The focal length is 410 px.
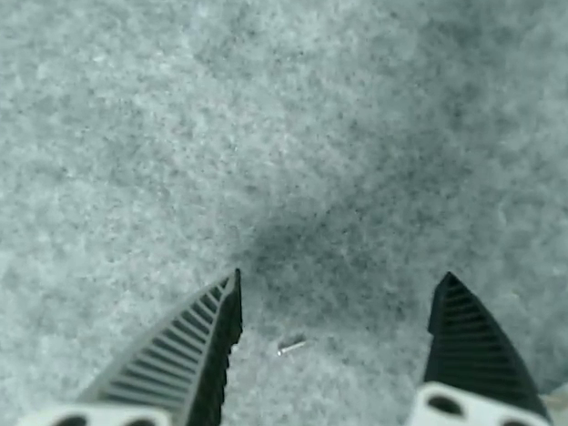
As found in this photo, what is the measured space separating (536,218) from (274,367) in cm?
9.6

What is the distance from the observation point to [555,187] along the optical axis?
5.06 inches

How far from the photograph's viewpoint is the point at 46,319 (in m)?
0.127

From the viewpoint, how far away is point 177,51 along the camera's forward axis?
11.3 centimetres

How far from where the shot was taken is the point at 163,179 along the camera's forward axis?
12.0 cm

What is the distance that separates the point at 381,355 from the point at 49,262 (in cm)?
10.8

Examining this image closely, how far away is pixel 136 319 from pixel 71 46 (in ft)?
0.265

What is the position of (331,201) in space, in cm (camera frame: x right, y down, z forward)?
(1.5, -0.3, 12.4)

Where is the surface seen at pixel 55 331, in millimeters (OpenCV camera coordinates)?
(-71, 37, 127)

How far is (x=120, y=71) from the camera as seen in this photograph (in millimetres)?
113

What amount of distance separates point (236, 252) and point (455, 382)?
0.229ft

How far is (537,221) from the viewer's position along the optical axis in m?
0.130

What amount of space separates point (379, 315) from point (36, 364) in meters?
0.109

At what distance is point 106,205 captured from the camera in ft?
0.396

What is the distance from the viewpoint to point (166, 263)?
125 millimetres

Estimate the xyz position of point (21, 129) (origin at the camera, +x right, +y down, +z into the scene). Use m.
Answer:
(-0.073, -0.023, 0.114)

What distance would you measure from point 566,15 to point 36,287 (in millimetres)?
176

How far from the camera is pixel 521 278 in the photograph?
0.134 m
